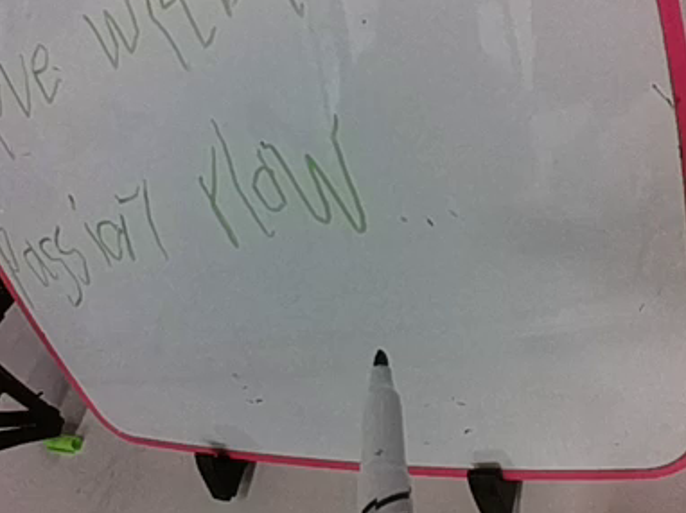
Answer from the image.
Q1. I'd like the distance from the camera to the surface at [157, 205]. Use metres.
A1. 0.238m.

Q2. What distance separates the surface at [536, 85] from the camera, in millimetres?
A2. 154mm.

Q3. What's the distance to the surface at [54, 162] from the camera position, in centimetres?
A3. 24.8cm.

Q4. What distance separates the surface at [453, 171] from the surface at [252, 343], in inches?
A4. 5.0in.

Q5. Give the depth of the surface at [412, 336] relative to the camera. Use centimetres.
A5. 22.6cm.

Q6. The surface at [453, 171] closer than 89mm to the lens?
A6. No.

